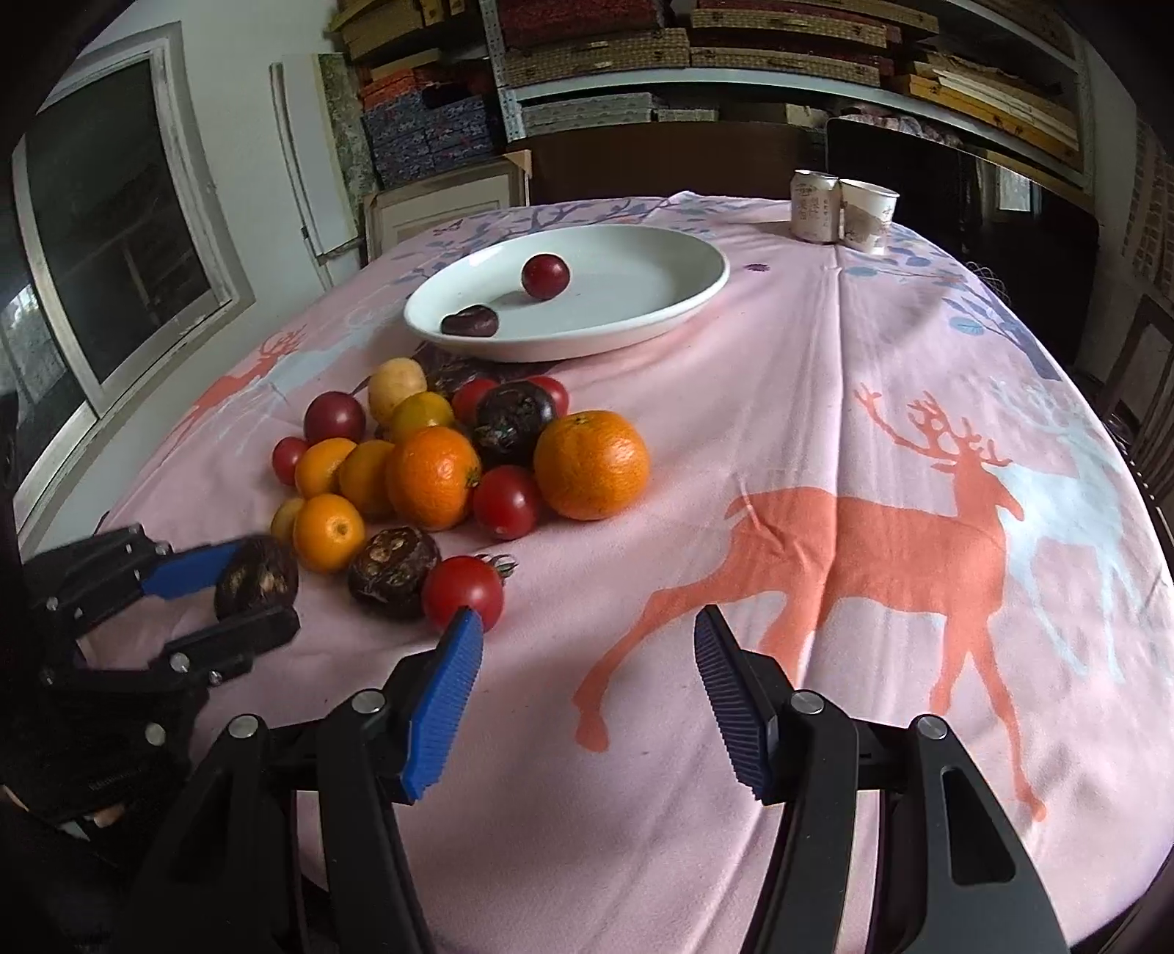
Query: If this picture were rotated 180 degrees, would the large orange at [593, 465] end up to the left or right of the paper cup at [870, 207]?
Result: right
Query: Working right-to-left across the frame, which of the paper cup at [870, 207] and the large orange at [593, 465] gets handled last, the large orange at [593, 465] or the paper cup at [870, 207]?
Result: the large orange
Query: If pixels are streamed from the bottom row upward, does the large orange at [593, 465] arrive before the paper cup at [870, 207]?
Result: yes
